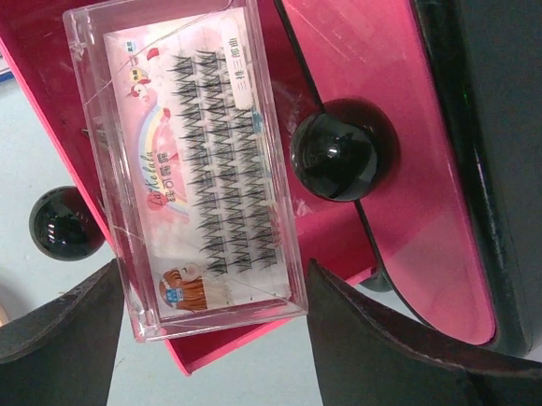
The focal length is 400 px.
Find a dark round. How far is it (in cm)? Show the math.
Position in the image: (65, 232)
Endpoints: (44, 194), (80, 258)
Size in the image = √((80 − 44)² + (258 − 194)²) = 73 px
True size ≈ 2.9 cm
Distance = focal length × true size / size in the image = 400 × 2.9 / 73 = 15.9 cm
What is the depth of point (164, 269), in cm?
13.0
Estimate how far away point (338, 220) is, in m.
0.213
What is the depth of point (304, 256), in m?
0.212
